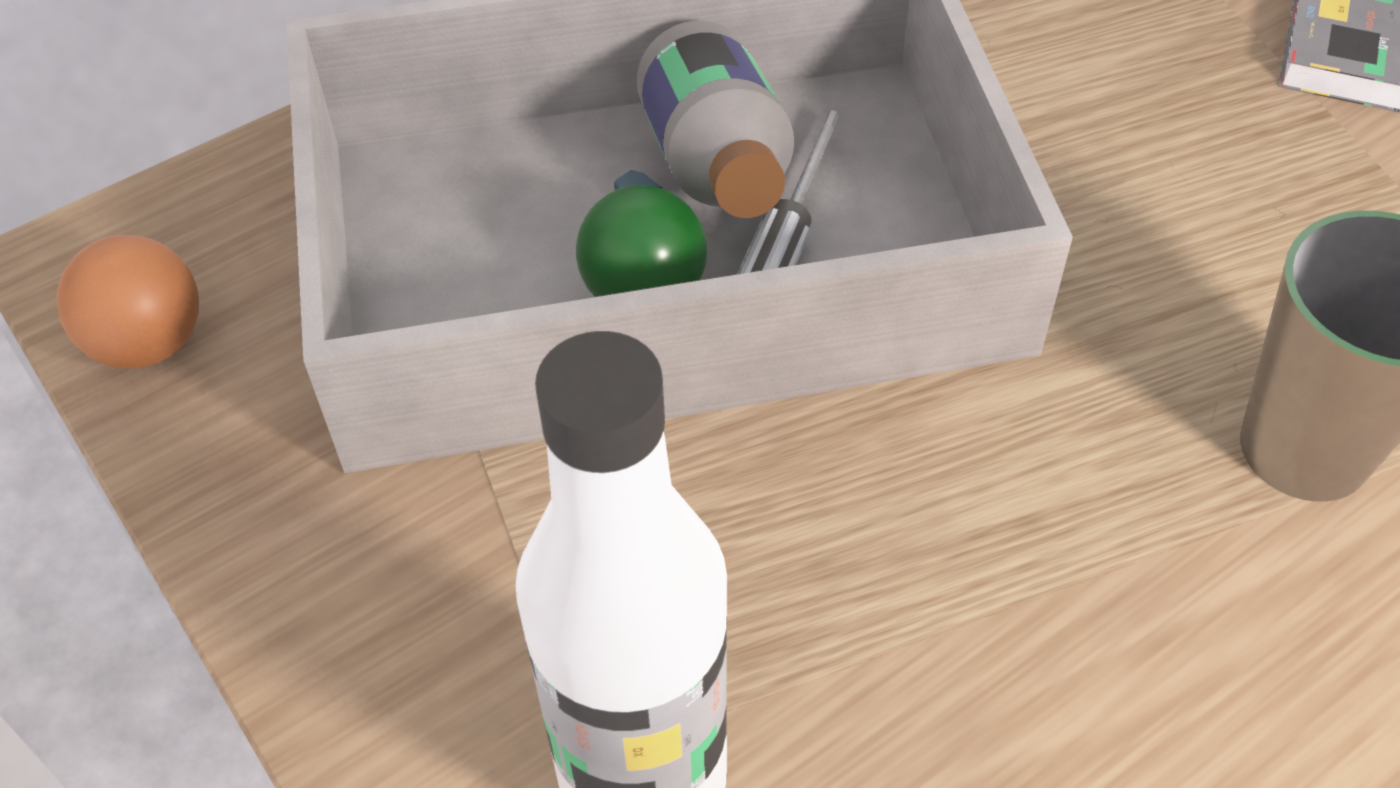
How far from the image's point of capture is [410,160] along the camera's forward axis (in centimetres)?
72.2

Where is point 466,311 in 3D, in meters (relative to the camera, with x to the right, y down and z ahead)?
(-0.104, -0.037, 0.664)

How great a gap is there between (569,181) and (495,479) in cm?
17.0

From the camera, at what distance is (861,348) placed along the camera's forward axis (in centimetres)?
61.9

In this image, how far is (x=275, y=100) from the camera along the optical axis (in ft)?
3.753

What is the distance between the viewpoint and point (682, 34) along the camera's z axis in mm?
689

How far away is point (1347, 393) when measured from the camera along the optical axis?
53.6cm

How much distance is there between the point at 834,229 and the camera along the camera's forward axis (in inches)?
27.19

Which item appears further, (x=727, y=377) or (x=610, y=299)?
(x=727, y=377)

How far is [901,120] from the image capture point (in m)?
0.734

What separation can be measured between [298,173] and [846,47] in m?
0.282

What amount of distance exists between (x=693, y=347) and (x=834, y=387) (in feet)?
0.243

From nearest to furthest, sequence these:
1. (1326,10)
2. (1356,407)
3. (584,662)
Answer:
(584,662), (1356,407), (1326,10)

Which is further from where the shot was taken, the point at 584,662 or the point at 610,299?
the point at 610,299

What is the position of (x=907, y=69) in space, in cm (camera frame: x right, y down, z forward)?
(10.4, -16.3, 74.9)

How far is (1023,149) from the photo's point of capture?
2.028 feet

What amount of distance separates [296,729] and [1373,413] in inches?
16.09

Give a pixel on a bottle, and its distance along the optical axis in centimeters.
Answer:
(621, 583), 39.0 centimeters
